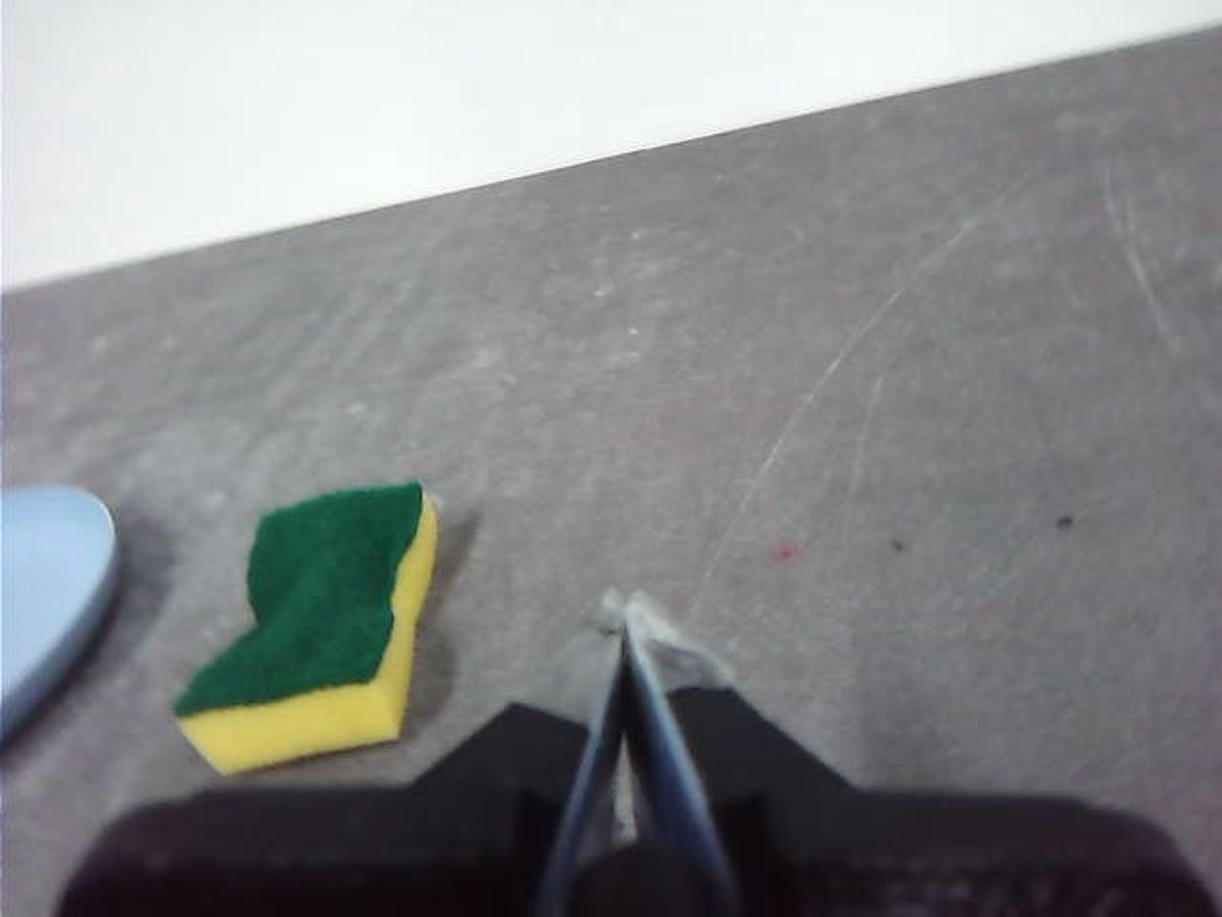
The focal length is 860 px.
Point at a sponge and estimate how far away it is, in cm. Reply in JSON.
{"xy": [329, 621], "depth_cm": 28.2}
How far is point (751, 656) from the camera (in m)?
0.269
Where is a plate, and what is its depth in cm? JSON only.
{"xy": [42, 593], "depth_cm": 38.1}
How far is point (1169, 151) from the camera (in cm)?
48.9
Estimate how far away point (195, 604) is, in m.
0.361
